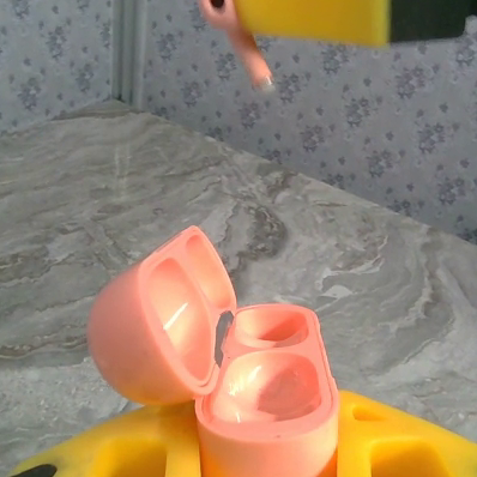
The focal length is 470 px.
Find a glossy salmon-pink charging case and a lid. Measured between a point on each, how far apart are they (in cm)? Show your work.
Glossy salmon-pink charging case: pixel (269, 400), depth ≈ 7.6 cm
Lid: pixel (154, 319), depth ≈ 6.1 cm
Gap in the image plane ≈ 2.2 cm
Depth gap = 7.6 - 6.1 = 1.5 cm
Total distance = √(gap in the image plane² + depth gap²) = √(2.2² + 1.5²) = 2.7 cm
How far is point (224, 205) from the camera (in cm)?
61.1
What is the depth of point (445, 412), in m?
0.411
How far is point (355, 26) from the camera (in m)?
0.113
